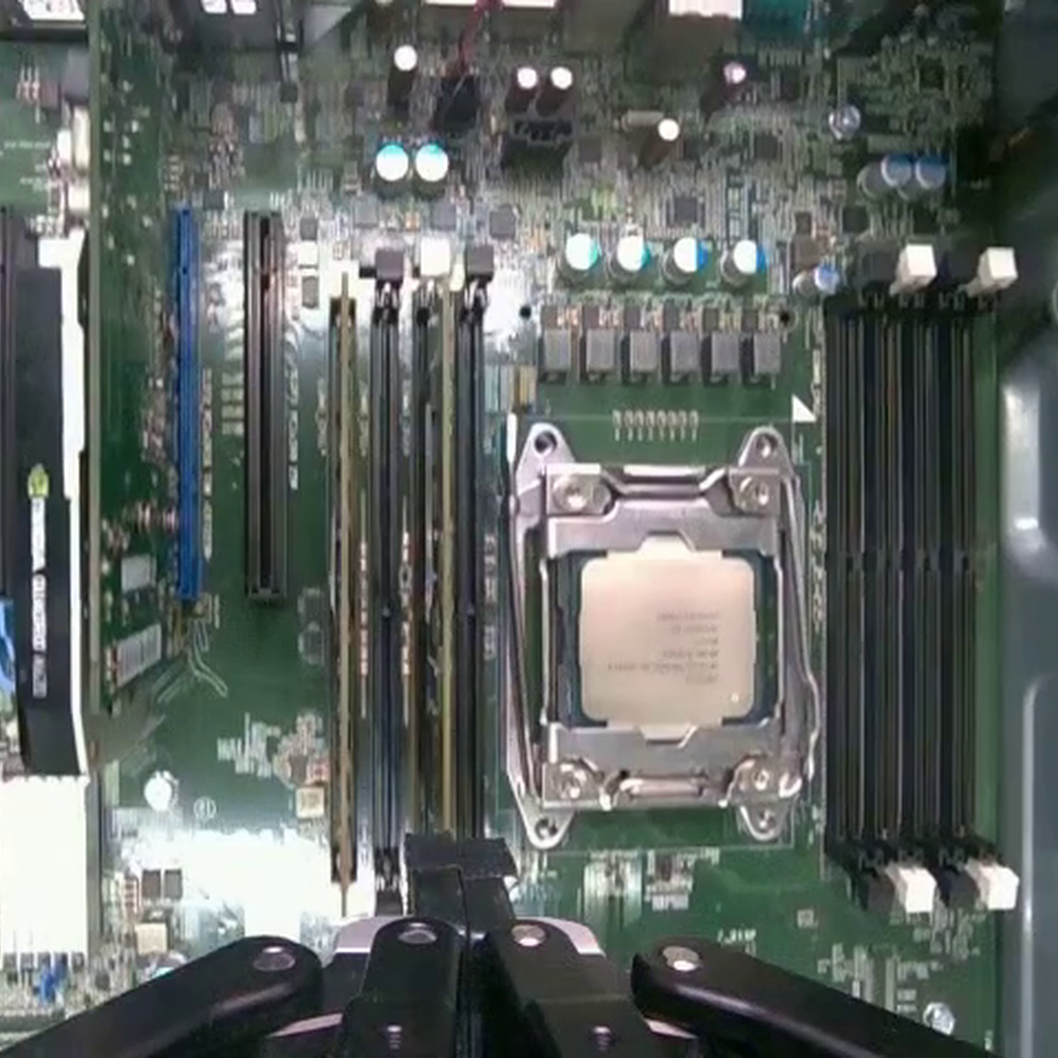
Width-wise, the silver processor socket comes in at 4.4 centimeters.
